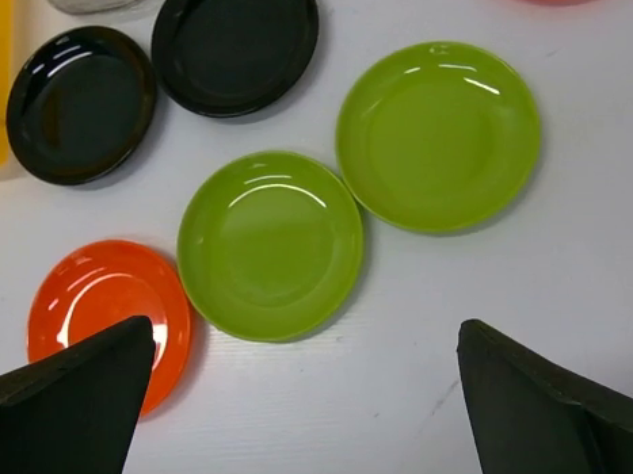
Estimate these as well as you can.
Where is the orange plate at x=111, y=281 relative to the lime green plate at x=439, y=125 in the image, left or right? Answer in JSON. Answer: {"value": "left"}
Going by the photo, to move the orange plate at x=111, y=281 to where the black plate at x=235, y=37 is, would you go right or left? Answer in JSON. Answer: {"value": "right"}
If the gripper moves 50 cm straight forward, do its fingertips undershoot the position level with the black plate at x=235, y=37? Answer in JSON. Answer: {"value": false}
